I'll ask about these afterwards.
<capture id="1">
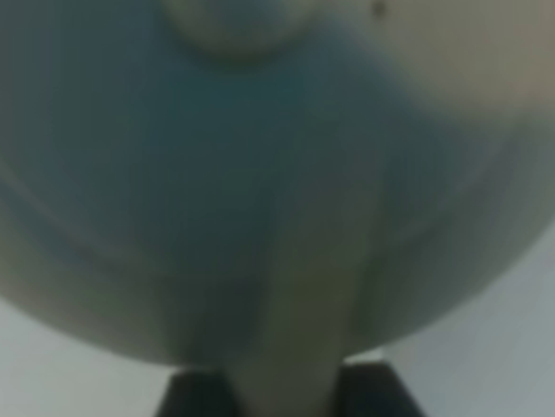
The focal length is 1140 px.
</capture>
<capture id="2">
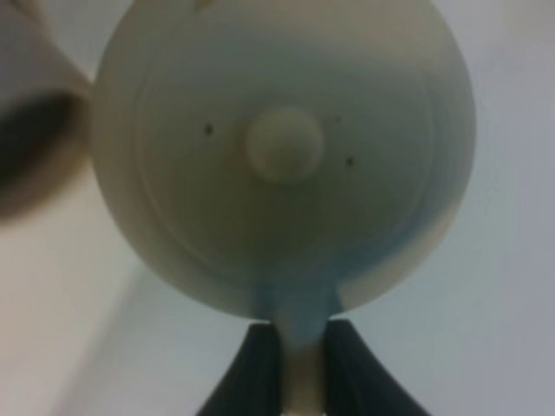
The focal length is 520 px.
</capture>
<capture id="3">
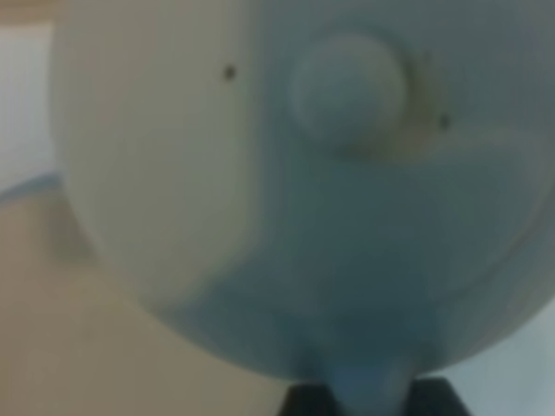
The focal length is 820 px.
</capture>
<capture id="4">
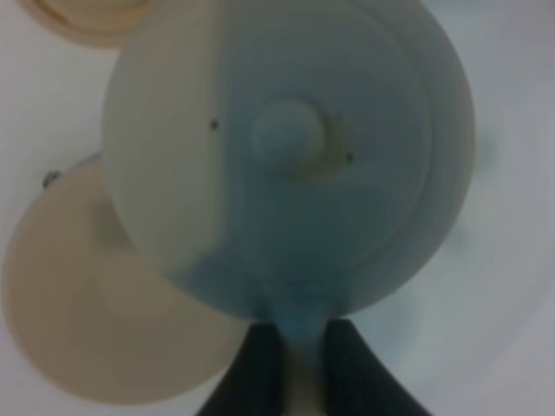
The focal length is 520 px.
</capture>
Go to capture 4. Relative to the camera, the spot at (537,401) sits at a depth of 34.4 cm.
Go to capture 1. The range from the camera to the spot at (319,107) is 17.8 cm.
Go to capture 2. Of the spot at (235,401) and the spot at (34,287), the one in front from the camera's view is the spot at (235,401).
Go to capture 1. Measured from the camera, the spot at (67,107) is 17.3 cm away.
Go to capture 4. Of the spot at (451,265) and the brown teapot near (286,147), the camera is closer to the brown teapot near (286,147).
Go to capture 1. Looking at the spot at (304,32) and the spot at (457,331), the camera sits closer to the spot at (304,32).
